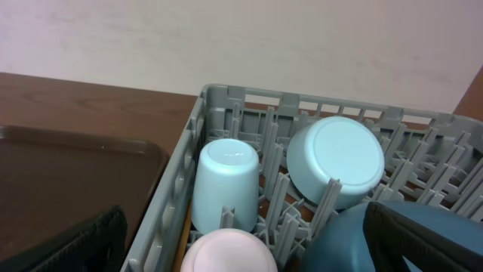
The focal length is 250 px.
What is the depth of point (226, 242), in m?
0.154
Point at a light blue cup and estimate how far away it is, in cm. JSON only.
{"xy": [227, 173], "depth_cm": 21.7}
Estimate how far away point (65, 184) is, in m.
0.311
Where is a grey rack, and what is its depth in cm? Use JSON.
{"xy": [433, 154], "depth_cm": 44.9}
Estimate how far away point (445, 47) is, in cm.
54.4
